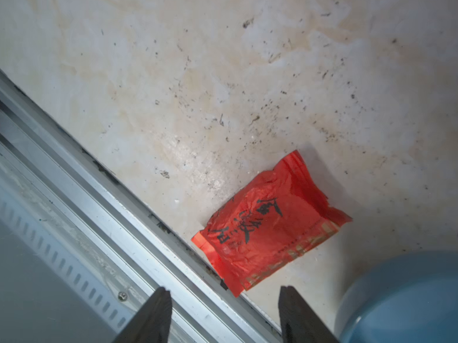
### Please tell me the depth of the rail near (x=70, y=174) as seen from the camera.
~0.189 metres

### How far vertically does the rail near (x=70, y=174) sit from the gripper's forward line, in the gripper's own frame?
0.007 metres up

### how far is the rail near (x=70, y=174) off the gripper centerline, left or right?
0.151 metres left

